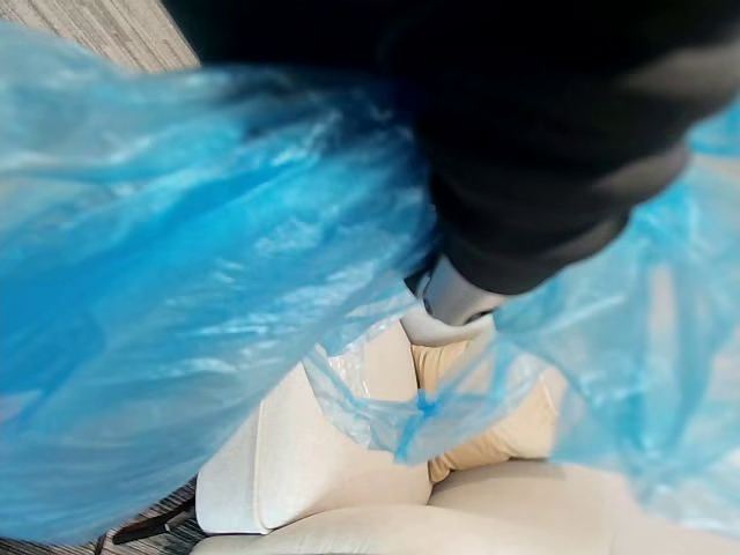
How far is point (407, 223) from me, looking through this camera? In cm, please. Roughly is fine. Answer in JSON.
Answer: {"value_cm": 8}
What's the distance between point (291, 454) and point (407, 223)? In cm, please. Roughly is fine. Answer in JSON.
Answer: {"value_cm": 54}
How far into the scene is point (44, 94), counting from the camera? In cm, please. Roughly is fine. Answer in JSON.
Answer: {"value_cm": 7}
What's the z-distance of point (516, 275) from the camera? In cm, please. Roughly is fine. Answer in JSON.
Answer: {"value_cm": 7}
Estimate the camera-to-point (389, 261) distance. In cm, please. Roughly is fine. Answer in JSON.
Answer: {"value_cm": 9}
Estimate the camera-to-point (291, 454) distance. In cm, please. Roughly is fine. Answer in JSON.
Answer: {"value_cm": 53}
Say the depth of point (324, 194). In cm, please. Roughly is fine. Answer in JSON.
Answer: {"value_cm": 7}
